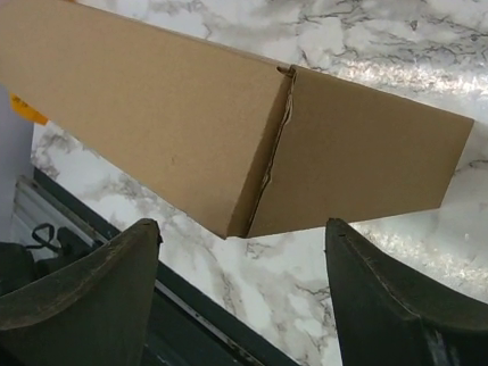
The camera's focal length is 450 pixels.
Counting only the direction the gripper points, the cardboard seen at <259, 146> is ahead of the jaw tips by 0.018 metres.
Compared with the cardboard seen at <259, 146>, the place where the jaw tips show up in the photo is lower.
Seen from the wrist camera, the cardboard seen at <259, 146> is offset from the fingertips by 0.006 metres right.
